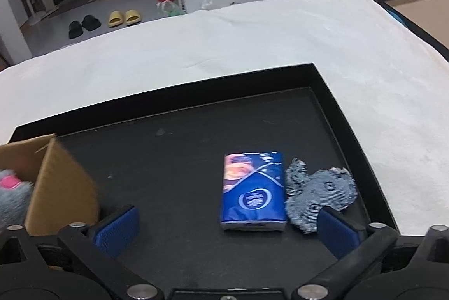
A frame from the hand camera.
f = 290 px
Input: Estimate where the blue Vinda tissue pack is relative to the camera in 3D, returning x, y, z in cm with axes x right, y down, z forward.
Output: (2.0, 3.3, 24.2)
